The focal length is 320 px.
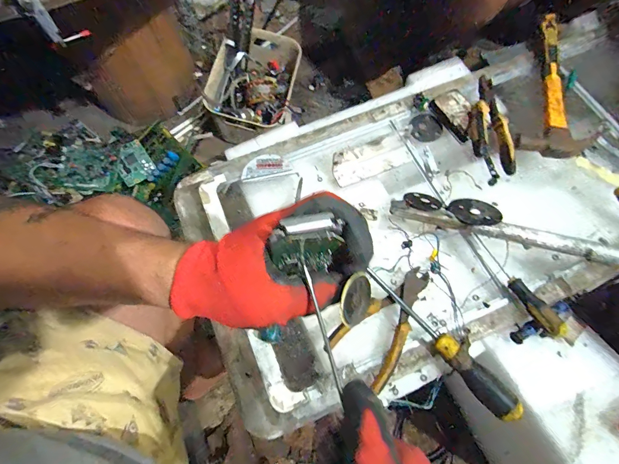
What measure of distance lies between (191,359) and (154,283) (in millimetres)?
420

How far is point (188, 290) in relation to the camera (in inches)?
8.98

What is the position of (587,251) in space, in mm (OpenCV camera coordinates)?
(372, 26, 431)

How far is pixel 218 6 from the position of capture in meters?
1.08

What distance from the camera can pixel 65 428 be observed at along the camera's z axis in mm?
301

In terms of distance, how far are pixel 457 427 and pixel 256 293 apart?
0.63 metres

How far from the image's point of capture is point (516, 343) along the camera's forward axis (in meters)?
0.43

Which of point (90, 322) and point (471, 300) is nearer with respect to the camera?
point (90, 322)

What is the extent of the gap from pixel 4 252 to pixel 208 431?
1.888 feet

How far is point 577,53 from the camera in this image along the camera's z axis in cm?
60.9

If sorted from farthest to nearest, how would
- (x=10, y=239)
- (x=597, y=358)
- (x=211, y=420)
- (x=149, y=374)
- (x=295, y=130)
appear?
(x=211, y=420) > (x=295, y=130) > (x=597, y=358) > (x=149, y=374) > (x=10, y=239)

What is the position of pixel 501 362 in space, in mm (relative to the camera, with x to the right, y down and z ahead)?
(256, 174, 428)

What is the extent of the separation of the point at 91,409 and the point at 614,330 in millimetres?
617

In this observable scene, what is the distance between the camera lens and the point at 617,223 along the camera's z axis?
0.48m

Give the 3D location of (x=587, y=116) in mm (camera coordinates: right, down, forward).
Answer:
(463, -192, 535)

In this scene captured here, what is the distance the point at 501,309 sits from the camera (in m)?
0.44

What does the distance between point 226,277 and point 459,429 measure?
0.64 metres

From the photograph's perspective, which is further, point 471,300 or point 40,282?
point 471,300

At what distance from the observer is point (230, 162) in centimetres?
53.4

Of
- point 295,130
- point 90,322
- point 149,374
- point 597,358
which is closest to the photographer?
point 90,322

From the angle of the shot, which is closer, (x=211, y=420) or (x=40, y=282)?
(x=40, y=282)

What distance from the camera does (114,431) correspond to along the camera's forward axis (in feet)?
1.09

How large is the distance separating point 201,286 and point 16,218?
5.85 inches
